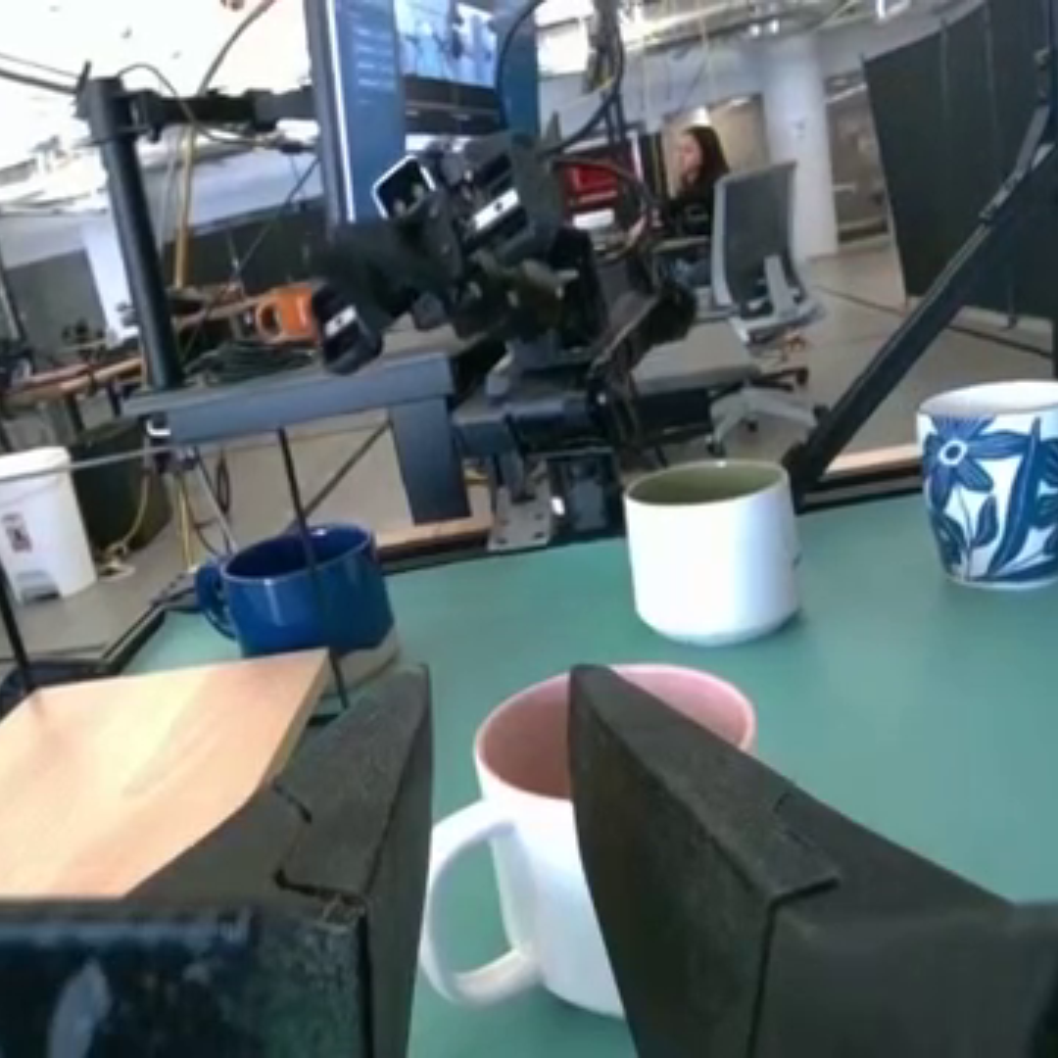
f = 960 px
**If the blue mug at pixel (283,615) were nudged slightly to the left in the image, would the gap between it and the blue-rimmed mug at pixel (1003,430) in the photo shrink?**
no

**Is the strip of image to the left of the white mug at pixel (709,509) wider than the strip to its right?**
yes

**Facing the camera, which way do I nudge the blue-rimmed mug at pixel (1003,430) so it gets nearer the blue mug at pixel (283,615), my right or left?**
right

